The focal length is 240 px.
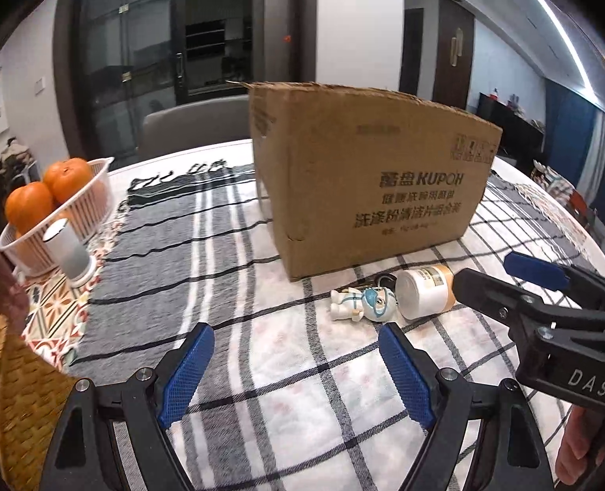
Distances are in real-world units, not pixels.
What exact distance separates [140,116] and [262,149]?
143.8 centimetres

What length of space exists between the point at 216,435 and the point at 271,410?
0.130 ft

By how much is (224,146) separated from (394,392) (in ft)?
1.813

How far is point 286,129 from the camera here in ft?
0.411

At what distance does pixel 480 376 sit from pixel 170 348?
24.6cm

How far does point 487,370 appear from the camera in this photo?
0.136 metres

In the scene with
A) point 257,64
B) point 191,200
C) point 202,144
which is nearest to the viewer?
point 191,200

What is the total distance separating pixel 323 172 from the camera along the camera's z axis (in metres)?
0.146

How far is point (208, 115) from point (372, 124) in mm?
531

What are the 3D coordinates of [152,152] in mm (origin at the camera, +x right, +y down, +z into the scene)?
(-374, -240, 493)

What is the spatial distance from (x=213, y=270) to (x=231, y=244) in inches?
1.51

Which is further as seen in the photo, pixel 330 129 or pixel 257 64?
pixel 257 64

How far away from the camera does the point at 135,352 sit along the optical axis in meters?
0.143

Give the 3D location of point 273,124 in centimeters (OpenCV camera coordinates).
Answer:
(-1.8, -7.9, 14.3)

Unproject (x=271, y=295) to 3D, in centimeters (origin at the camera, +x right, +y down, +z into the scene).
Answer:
(-2.6, 4.1, 19.5)

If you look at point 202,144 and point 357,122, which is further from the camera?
point 202,144

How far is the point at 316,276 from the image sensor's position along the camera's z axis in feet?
0.694

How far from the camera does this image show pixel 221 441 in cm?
10.5

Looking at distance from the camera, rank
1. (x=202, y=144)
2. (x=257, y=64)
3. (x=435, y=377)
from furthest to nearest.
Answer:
(x=257, y=64) > (x=202, y=144) > (x=435, y=377)

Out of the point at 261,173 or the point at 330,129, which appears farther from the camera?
the point at 261,173

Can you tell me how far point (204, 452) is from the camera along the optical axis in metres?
0.098

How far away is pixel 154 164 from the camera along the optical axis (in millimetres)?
449

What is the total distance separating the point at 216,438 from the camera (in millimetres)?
106
